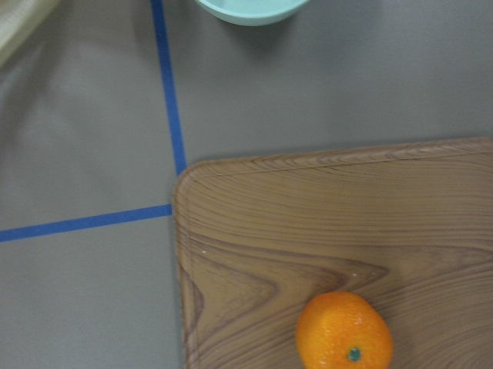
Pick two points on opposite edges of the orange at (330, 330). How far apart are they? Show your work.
True span ≈ 7.0 cm
Endpoints: (296, 330), (388, 330)
Span in the image = 388 - 296 = 92 px
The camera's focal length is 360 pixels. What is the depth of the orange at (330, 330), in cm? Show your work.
Depth = focal length * true span / span in the image = 360 * 7.0 / 92 = 27.4 cm
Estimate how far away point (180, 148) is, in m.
0.32
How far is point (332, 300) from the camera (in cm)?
28.3
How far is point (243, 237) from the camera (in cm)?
31.2
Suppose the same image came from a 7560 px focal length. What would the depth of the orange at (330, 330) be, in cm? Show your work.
Depth = focal length * true span / span in the image = 7560 * 7.0 / 92 = 575.2 cm
